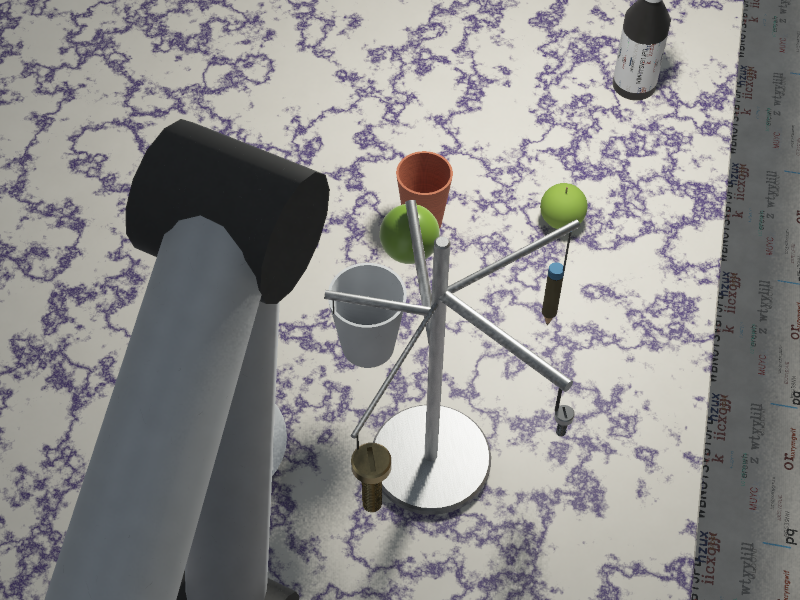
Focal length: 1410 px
Which sits in front relative to the camera, the ball @ (401, 235) or the bolt @ (371, 472)?
=> the bolt
Quick one: depth of the marker @ (552, 291)?
=> 1.5 m
How far off is point (425, 179) from whoever took this picture?
=> 1.8 m
How far from the camera would you say point (606, 595) is?
=> 1.6 m
What distance is point (331, 348) from the camera at?
=> 1.8 m
